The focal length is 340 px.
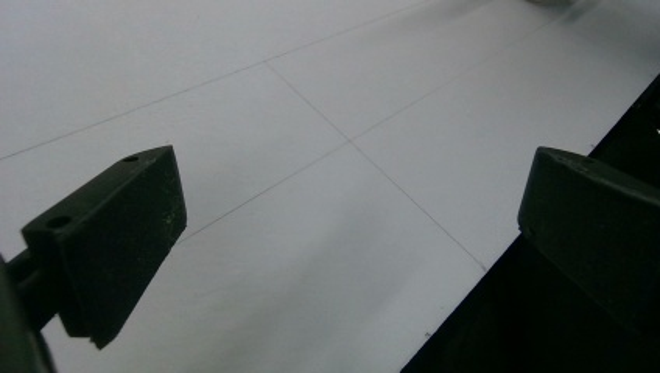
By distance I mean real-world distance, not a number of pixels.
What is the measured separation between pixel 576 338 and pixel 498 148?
12.1 cm

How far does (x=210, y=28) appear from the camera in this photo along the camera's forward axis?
257mm

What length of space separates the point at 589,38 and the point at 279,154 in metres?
0.352

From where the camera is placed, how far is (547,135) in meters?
0.247

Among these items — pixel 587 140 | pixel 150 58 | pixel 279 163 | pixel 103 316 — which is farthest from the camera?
pixel 587 140

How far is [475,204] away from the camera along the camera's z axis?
0.201 meters

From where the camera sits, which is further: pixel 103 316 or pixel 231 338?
pixel 231 338

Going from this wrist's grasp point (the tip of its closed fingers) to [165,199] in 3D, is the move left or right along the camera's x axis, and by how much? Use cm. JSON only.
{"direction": "left", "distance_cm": 4.5}

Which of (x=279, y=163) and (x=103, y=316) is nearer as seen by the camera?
(x=103, y=316)

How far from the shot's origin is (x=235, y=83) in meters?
0.228

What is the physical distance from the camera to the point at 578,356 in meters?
0.159

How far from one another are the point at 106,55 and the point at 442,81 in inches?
9.49

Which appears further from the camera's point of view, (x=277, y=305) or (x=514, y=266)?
(x=514, y=266)

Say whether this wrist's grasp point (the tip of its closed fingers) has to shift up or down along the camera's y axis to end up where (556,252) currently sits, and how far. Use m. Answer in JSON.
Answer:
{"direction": "down", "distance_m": 0.020}

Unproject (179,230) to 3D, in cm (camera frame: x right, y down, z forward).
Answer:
(-4.0, 1.2, 9.0)

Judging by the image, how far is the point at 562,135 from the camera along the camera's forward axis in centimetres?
24.9

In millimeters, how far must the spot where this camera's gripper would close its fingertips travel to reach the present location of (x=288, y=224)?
76

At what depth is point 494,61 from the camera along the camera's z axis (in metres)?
0.291

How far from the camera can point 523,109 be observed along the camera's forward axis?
0.259 metres

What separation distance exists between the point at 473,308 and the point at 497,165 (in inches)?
3.99

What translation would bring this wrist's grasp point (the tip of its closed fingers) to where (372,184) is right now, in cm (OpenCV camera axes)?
(2.0, 0.3, 9.0)

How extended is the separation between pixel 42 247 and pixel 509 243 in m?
0.201

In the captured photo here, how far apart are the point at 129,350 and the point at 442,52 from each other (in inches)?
11.60

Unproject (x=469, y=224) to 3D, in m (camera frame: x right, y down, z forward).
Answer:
(0.079, 0.022, 0.192)

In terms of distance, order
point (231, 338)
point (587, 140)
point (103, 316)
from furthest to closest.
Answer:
point (587, 140), point (231, 338), point (103, 316)

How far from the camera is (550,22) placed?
13.73 inches

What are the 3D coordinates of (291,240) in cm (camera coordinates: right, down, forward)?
(-1.9, 2.7, 17.0)
